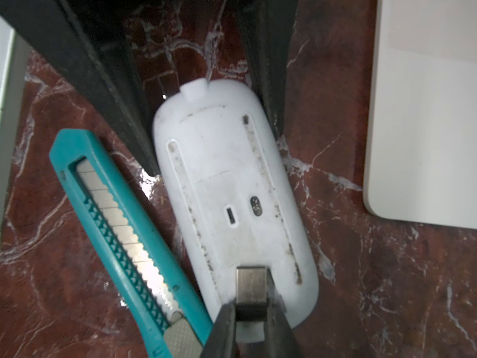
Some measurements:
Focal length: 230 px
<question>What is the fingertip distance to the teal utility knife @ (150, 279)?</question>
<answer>5 cm</answer>
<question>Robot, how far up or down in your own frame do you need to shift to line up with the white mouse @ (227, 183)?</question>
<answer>up by 5 cm</answer>
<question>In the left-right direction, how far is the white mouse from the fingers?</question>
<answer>left by 1 cm</answer>
